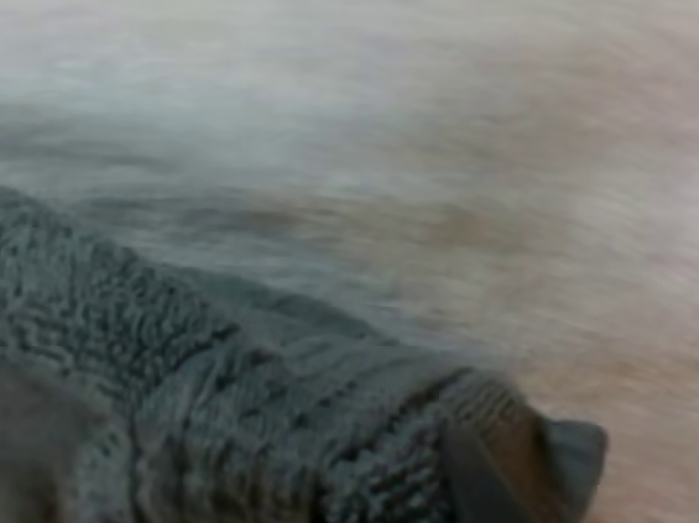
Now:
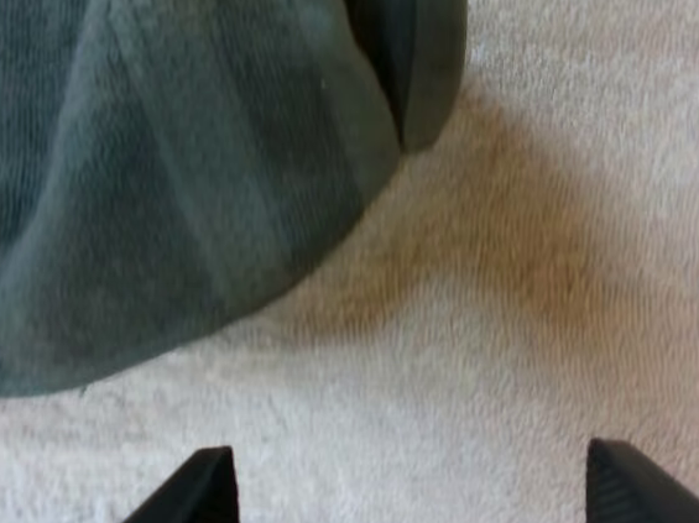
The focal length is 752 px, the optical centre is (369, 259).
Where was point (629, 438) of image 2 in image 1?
out of view
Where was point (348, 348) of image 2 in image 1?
out of view
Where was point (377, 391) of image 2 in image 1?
out of view
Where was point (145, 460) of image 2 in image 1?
out of view
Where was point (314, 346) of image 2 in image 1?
out of view
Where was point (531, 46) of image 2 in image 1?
out of view
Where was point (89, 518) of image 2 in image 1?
out of view
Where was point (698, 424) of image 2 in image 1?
out of view
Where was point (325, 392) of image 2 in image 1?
out of view
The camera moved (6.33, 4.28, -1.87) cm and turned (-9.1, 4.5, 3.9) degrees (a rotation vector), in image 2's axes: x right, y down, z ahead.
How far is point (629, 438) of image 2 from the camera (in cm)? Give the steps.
Same point in image 1: out of view, so can't triangulate
Estimated depth ≈ 28.5 cm
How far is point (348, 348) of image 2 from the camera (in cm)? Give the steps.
Same point in image 1: out of view, so can't triangulate
Estimated depth ≈ 27.0 cm
